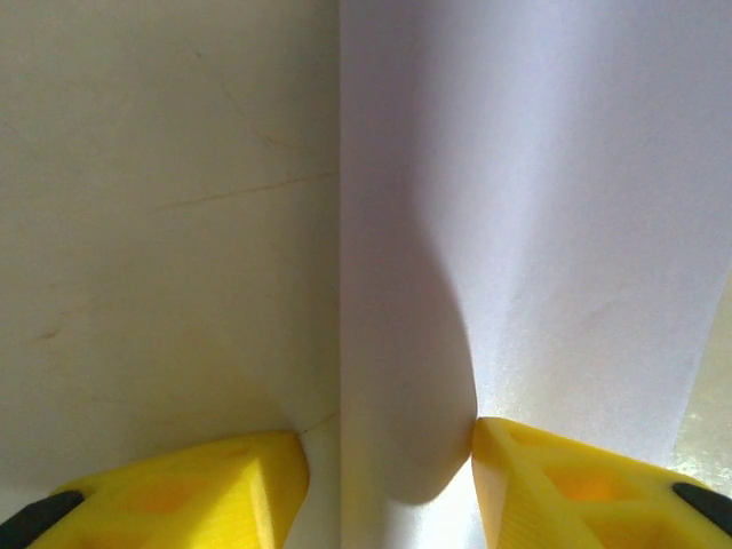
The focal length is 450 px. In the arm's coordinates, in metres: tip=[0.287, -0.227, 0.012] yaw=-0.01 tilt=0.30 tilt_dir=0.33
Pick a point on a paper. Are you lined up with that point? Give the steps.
Paper: pixel (538, 206)
Going straight down, the gripper lands at: (374, 441)
Error right in the picture ≈ 0.029 m
Error up in the picture ≈ 0.048 m
Picture right, in the arm's axes = (cos(yaw), sin(yaw)) = (cos(-0.01), sin(-0.01)) = (1.000, -0.010)
Picture up, in the arm's axes = (-sin(yaw), cos(yaw)) = (0.010, 1.000)
Move = error right * picture right + error up * picture up = 0.029 * (1.000, -0.010) + 0.048 * (0.010, 1.000) = (0.029, 0.048) m
Target = tip + move = (0.287, -0.227) + (0.029, 0.048) = (0.316, -0.179) m
Distance to move = sqrt(0.029^2 + 0.048^2) = 0.056 m
Lined up (within 0.02 m)? 0.056 >= 0.02, so no
